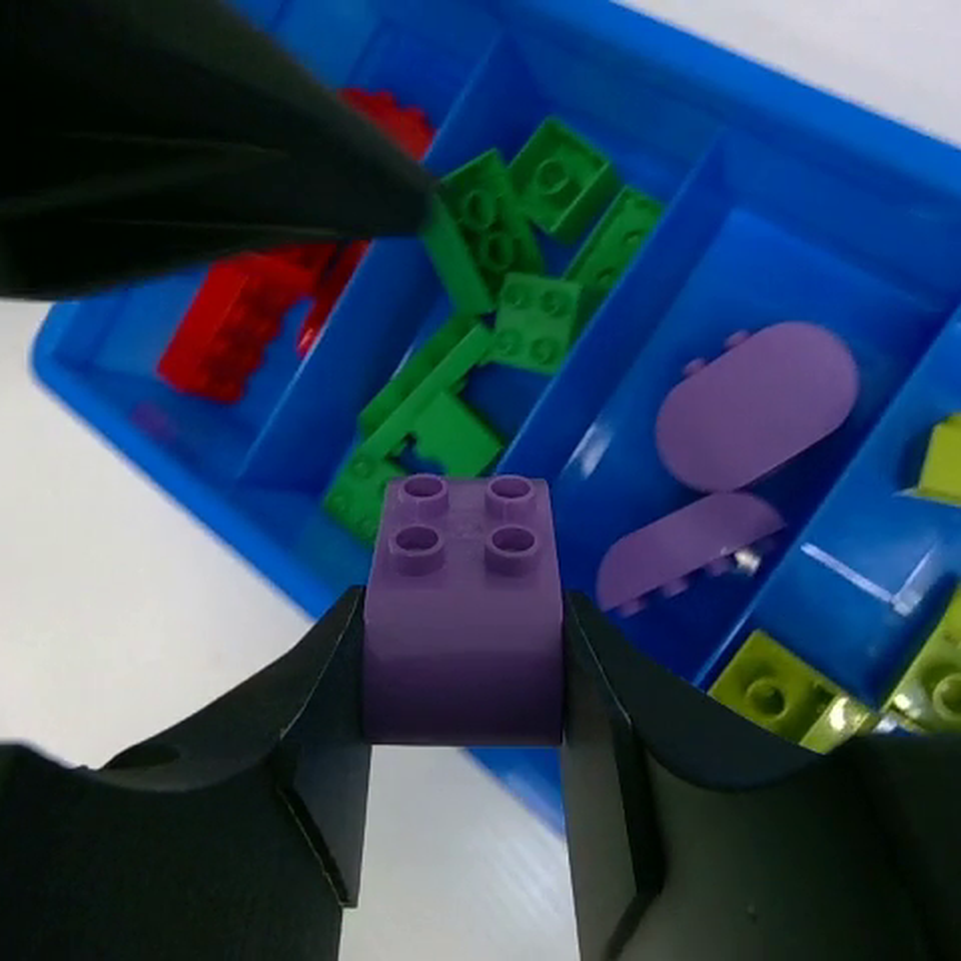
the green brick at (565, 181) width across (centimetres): 3.6
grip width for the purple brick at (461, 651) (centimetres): 3.1
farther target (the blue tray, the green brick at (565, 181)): green brick
